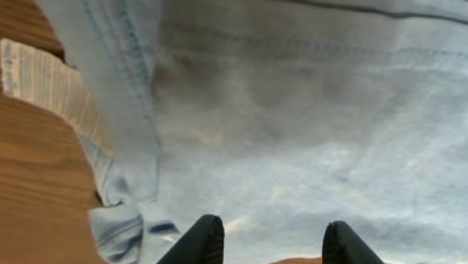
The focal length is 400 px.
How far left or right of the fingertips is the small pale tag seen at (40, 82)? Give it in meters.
Relative to the jaws, the side-to-side position of the small pale tag seen at (40, 82) is 0.081 m left.
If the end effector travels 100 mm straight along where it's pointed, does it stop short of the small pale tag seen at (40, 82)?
No.
